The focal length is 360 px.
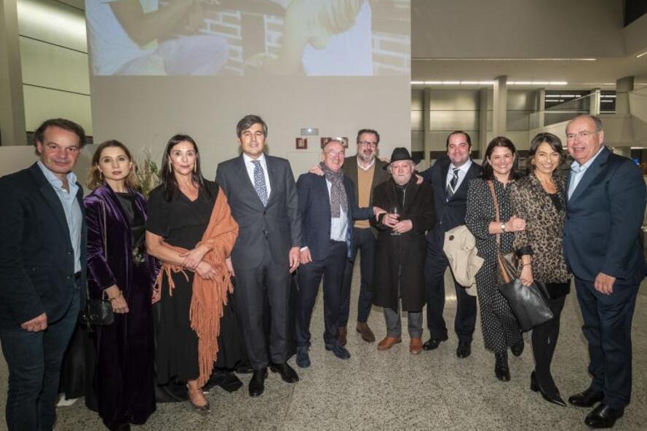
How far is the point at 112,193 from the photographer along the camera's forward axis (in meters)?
2.09

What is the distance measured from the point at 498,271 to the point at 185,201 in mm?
2011

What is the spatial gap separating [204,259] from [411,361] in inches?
69.5

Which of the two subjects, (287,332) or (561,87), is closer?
(287,332)

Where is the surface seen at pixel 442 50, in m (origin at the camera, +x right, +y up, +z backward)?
(3.08, 4.27, -8.90)

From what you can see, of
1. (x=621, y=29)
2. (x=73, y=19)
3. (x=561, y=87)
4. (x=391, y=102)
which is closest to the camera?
(x=391, y=102)

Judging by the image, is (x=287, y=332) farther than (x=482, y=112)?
No

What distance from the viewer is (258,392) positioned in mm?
2546

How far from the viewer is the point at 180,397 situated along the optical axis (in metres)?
2.51

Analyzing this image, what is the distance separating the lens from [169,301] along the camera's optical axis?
2.31m

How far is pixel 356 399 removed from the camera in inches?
96.1

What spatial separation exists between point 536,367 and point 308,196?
6.30 ft

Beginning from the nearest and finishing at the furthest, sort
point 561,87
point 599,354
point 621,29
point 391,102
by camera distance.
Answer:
1. point 599,354
2. point 391,102
3. point 621,29
4. point 561,87

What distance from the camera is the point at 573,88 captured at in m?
13.7

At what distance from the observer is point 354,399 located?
2444 mm

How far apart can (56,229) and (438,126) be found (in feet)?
51.9

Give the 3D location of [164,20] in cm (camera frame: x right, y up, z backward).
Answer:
(-232, 289, -529)

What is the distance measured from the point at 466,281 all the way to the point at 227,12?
5065mm

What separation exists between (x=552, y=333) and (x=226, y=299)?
2090 mm

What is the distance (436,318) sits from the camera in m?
3.05

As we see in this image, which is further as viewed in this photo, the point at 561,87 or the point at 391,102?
the point at 561,87

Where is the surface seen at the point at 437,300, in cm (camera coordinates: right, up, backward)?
(96, -69, -300)

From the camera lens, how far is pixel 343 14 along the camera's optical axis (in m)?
5.21
